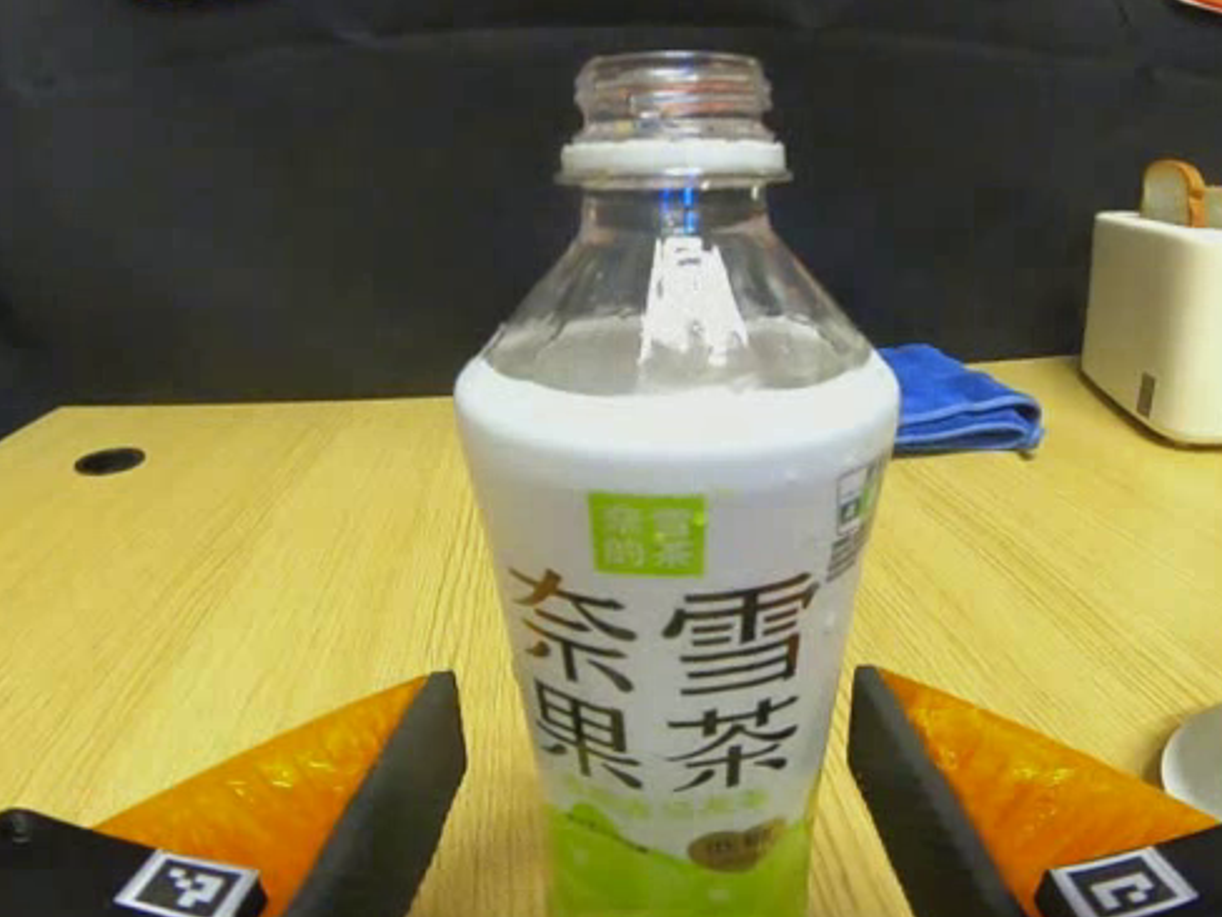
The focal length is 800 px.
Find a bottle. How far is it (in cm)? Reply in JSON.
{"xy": [682, 394], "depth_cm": 8.8}
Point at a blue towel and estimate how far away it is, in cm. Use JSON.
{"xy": [960, 412], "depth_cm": 52.4}
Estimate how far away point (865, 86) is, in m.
0.604
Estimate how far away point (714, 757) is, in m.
0.099
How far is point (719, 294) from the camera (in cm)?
9.5
